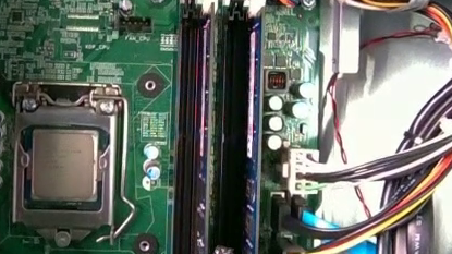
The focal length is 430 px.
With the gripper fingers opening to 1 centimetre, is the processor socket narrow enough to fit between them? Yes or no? no
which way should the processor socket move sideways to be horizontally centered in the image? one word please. right
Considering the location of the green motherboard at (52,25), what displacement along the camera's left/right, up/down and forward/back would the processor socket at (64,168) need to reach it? left by 0.8 centimetres, then up by 6.6 centimetres, then forward by 0.7 centimetres
